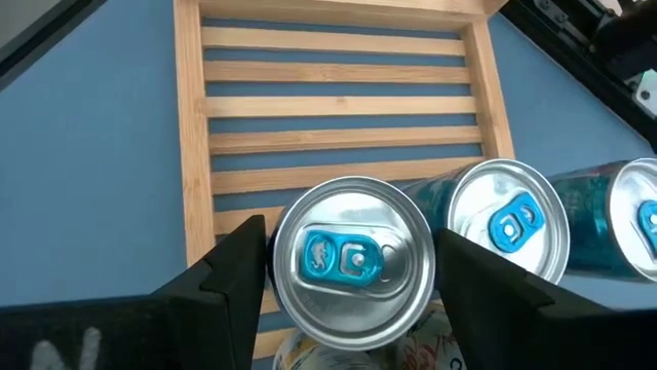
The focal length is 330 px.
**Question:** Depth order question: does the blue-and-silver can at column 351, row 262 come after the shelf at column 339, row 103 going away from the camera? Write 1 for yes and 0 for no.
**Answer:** 0

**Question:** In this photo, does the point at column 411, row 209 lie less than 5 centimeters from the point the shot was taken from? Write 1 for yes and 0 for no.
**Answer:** 0

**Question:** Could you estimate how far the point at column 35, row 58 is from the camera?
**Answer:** Approximately 20.7 centimeters.

